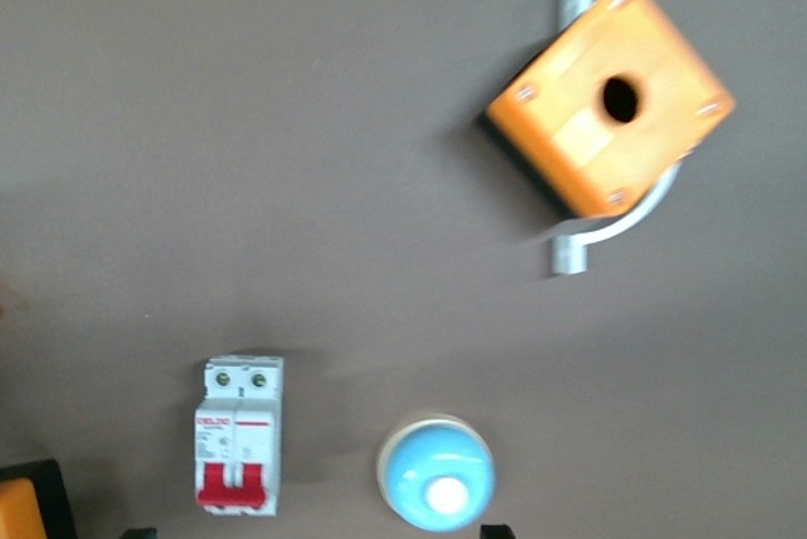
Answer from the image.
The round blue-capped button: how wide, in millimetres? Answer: The true width of the round blue-capped button is 64mm.
